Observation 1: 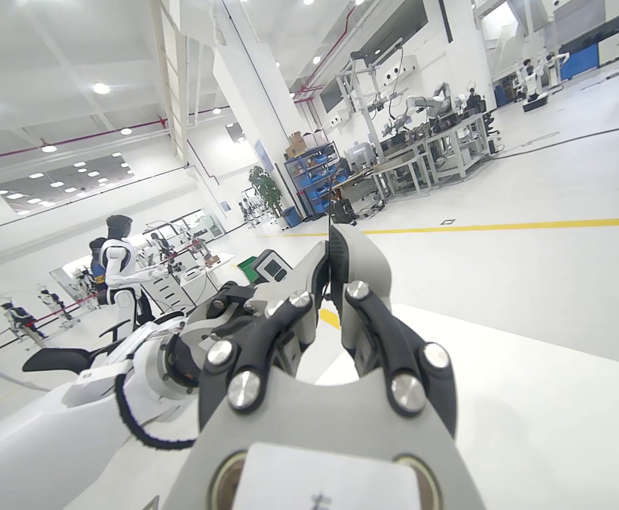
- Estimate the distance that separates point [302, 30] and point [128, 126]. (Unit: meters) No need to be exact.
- Around 5.5m
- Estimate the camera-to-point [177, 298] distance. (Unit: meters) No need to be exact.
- Around 3.0m
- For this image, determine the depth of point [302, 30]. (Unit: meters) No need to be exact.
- Around 5.3m
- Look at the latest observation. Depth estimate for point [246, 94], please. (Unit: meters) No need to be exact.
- Around 4.2m
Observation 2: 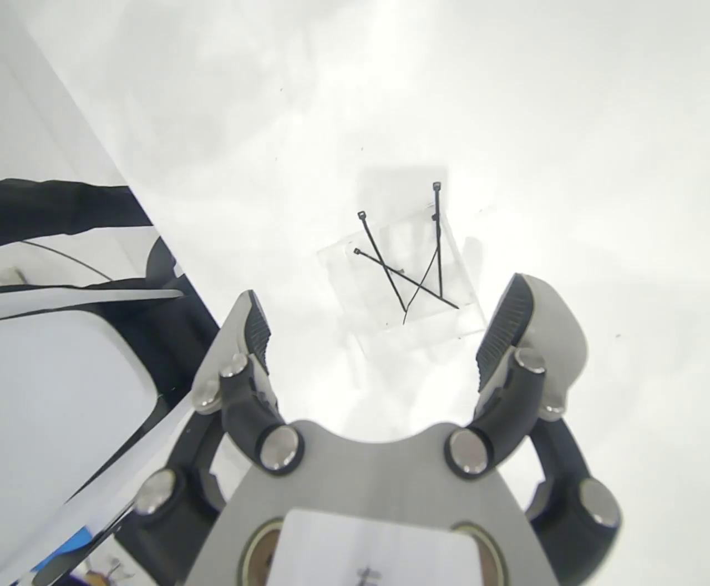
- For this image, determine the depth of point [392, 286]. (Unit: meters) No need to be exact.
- Around 0.2m
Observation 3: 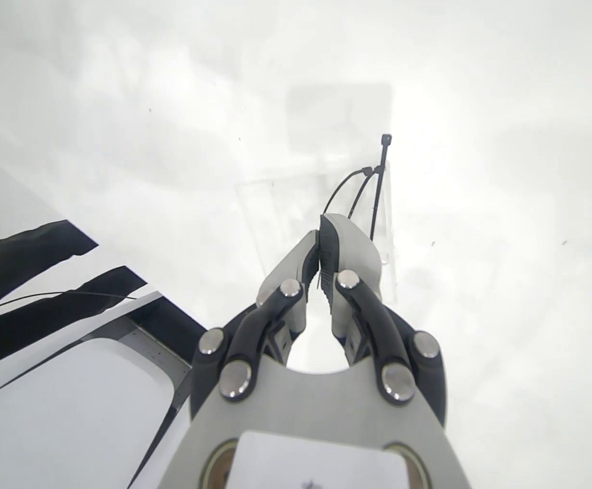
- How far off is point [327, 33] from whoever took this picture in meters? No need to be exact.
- Around 0.1m
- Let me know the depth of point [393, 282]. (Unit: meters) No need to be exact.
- Around 0.2m
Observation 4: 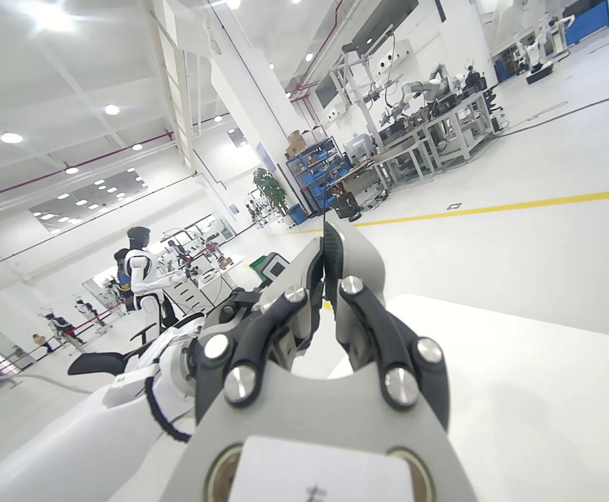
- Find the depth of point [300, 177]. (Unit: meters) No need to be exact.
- Around 4.9m
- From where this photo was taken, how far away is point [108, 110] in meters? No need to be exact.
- Around 4.9m
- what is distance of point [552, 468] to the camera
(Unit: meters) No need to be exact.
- Around 0.2m
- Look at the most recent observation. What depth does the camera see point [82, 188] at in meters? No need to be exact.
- Around 5.7m
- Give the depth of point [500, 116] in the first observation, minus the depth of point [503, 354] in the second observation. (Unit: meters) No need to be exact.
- 5.3m
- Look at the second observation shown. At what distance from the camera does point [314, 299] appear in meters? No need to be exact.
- Around 0.2m
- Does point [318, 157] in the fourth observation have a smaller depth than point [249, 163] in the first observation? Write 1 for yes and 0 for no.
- 1
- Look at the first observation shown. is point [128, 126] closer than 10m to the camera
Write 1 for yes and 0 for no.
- 1
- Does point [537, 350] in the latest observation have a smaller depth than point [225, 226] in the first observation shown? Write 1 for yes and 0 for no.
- 1
